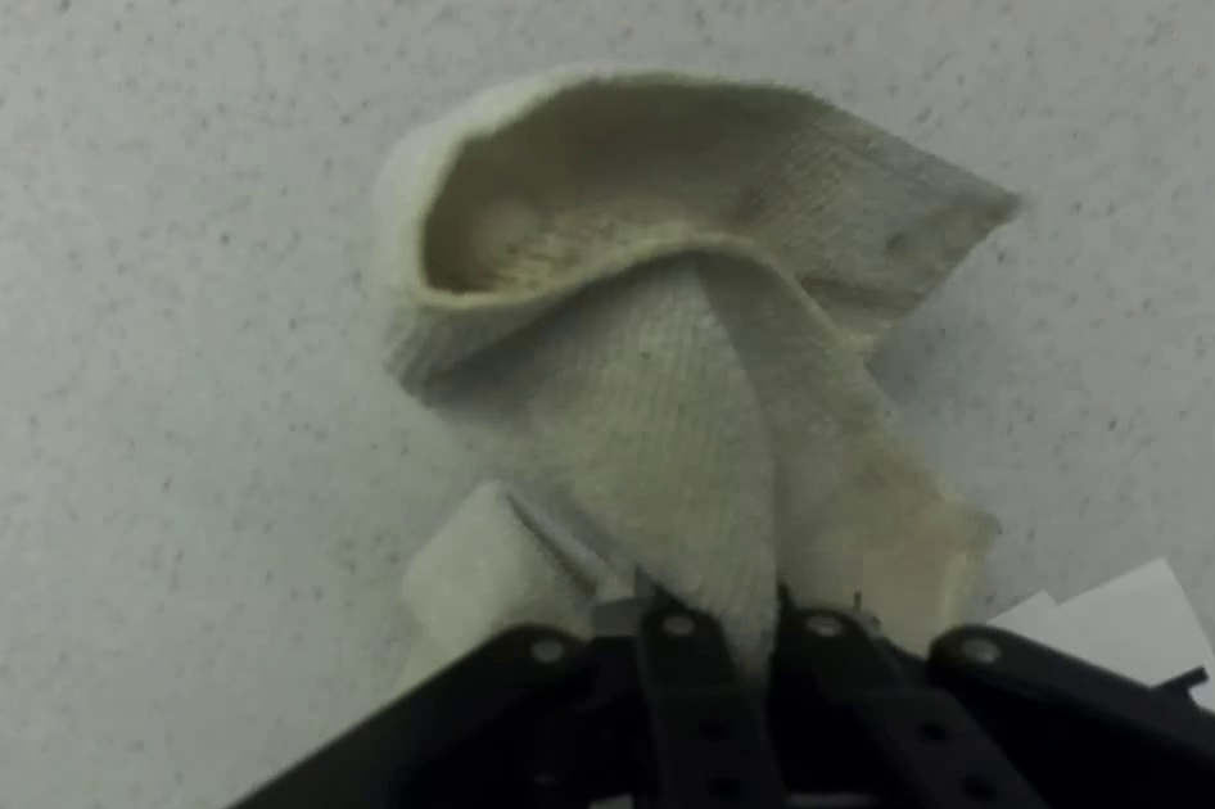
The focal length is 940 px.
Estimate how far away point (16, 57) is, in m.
0.200
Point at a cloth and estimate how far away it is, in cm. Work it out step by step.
Position in the image: (676, 322)
Edge pixels: (688, 76), (706, 610)
Span in the image = √((706 - 688)² + (610 - 76)²) = 534 px
Actual span ≈ 8.0 cm
Depth = focal length × actual span / span in the image = 940 × 8.0 / 534 = 14.1 cm
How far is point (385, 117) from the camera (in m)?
0.201
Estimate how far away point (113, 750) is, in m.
0.290
